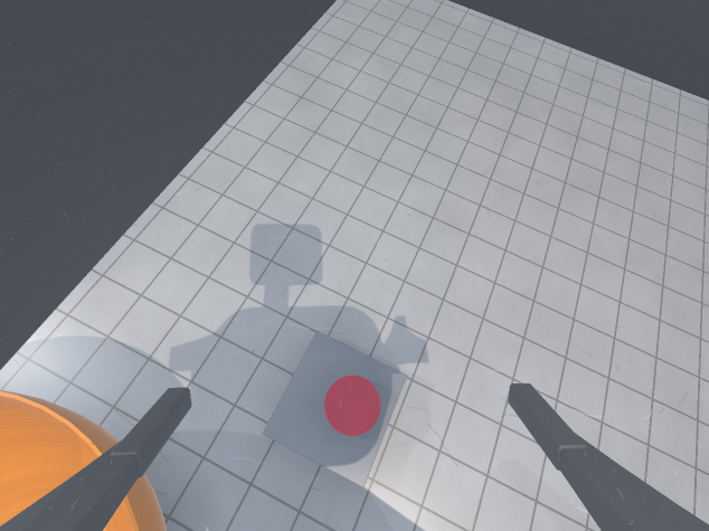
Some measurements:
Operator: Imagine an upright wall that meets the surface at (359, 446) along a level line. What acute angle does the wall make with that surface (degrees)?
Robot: 90°
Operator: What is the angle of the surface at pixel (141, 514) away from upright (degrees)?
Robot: 2°
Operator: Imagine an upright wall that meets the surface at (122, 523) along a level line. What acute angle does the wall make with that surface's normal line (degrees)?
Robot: 38°
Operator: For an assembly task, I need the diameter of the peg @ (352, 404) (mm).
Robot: 33 mm
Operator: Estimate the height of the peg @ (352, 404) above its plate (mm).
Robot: 12 mm
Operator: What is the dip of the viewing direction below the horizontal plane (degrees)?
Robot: 65°
